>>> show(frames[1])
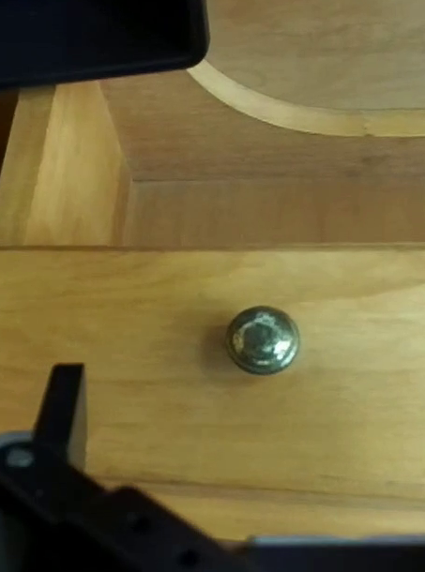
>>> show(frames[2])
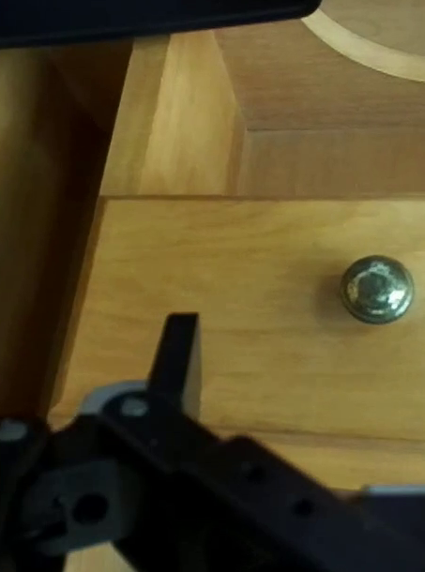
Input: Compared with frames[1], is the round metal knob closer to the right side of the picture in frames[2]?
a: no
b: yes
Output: b
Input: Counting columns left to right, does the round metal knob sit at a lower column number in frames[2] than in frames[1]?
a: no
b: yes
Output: a
